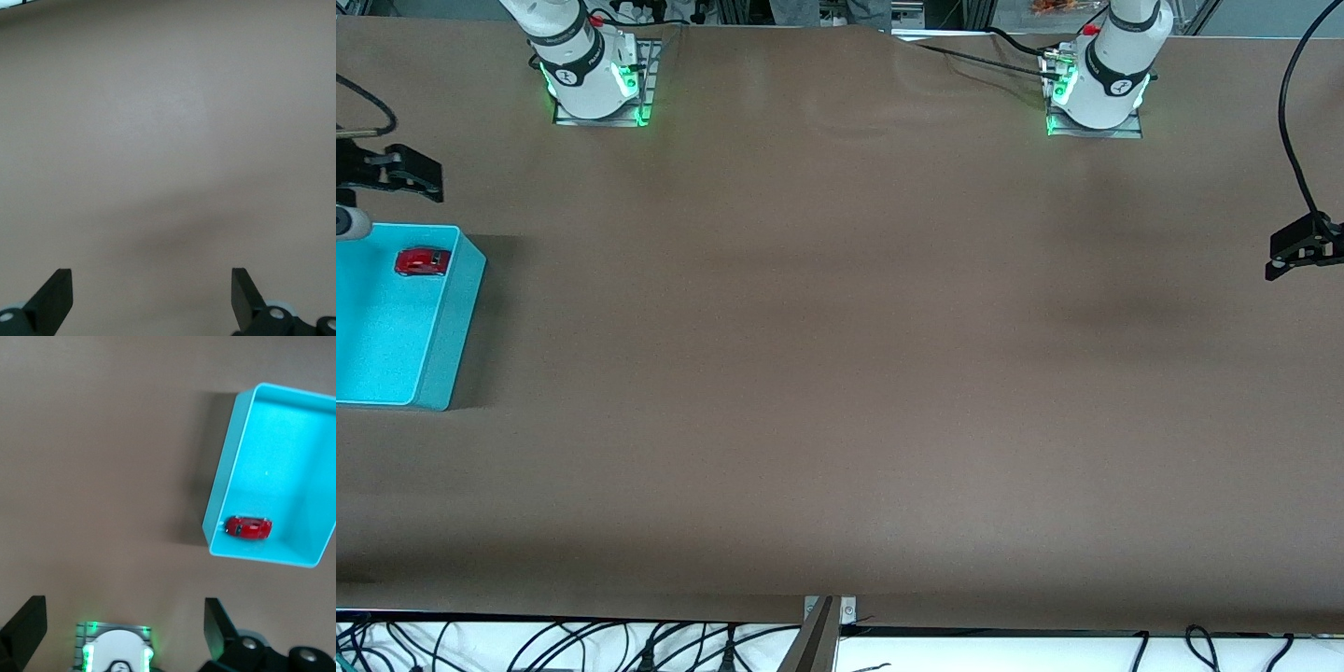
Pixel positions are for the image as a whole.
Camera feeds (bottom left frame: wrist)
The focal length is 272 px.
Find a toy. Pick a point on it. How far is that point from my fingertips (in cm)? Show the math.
Where the fingertips would meet: at (127, 603), depth ≈ 16.4 cm
Toy: at (248, 527), depth ≈ 57.4 cm
Forward = object depth − fingertip depth = 57.4 − 16.4 = 41.0 cm
Right of the fingertips ≈ 22.9 cm
Down from the fingertips ≈ -1.2 cm
Total distance = √(forward² + right² + down²) = √(41.0² + 22.9² + (-1.2)²) = 47.0 cm
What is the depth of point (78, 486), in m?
0.564
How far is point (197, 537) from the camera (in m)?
0.622
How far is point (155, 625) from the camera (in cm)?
70.4
